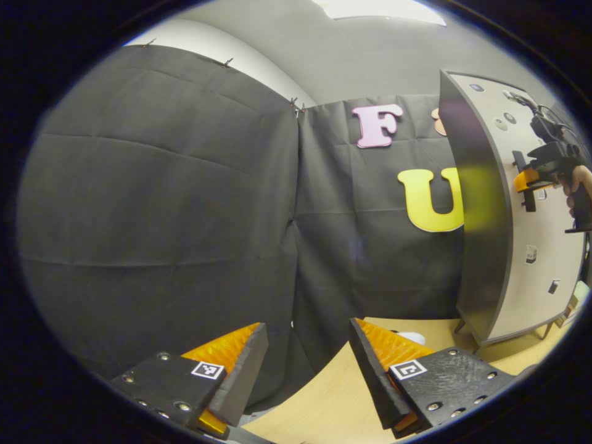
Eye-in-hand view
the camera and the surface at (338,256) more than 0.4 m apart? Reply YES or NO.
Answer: YES
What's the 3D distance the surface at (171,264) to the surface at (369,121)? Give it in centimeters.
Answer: Approx. 119.9 cm
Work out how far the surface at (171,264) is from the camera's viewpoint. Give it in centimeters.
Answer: Approx. 49.0 cm
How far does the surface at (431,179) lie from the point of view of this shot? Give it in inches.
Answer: Approx. 29.0 in
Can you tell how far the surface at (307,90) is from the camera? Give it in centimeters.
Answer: Approx. 222.7 cm
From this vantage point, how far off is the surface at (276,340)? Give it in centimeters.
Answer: Approx. 77.2 cm
